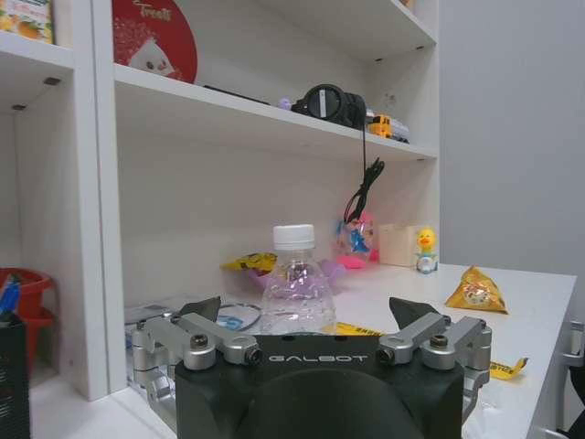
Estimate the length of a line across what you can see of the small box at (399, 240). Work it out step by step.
Real size ≈ 11.8 cm
Edges: (398, 264), (400, 225)
Apparent size = sqrt((400 - 398)^2 + (264 - 225)^2) = 39 px
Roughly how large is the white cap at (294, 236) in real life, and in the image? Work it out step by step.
Real size ≈ 3.1 cm
Edges: (273, 238), (313, 236)
Apparent size = sqrt((313 - 273)^2 + (238 - 236)^2) = 40 px
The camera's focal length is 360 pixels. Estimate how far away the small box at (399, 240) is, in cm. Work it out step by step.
Depth = focal length * real size / apparent size = 360 * 11.8 / 39 = 108.9 cm
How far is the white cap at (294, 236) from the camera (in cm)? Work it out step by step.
Depth = focal length * real size / apparent size = 360 * 3.1 / 40 = 27.9 cm
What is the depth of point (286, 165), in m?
0.918
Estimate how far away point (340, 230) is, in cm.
110.7
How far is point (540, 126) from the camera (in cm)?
108.3
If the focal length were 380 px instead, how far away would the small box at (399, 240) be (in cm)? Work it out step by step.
Depth = focal length * real size / apparent size = 380 * 11.8 / 39 = 115.0 cm
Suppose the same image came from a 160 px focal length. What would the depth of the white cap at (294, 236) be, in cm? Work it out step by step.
Depth = focal length * real size / apparent size = 160 * 3.1 / 40 = 12.4 cm
